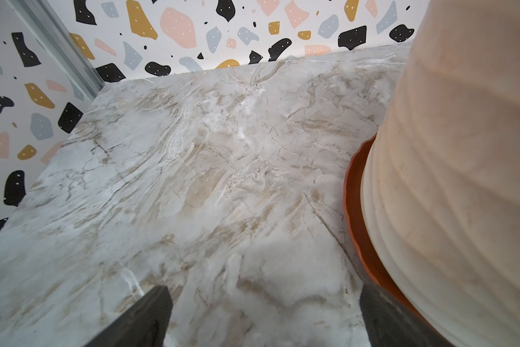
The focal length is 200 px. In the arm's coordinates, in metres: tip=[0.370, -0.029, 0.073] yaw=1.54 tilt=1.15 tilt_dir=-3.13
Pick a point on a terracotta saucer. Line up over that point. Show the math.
Terracotta saucer: at (370, 260)
Where the gripper would land: (273, 314)
Offset right in the picture: about 0.071 m
Offset up in the picture: about 0.028 m
Picture right, in the arm's axes = (cos(yaw), sin(yaw)) = (cos(1.54), sin(1.54)) = (0.031, 1.000)
Picture up, in the arm's axes = (-sin(yaw), cos(yaw)) = (-1.000, 0.031)
Move = offset right * picture right + offset up * picture up = 0.071 * (0.031, 1.000) + 0.028 * (-1.000, 0.031) = (-0.026, 0.072) m
New position = tip + move = (0.370, -0.029) + (-0.026, 0.072) = (0.344, 0.043) m
Distance to move = sqrt((-0.026)^2 + 0.072^2) = 0.077 m
Lined up before the move (within 0.02 m)? 0.077 >= 0.02, so no
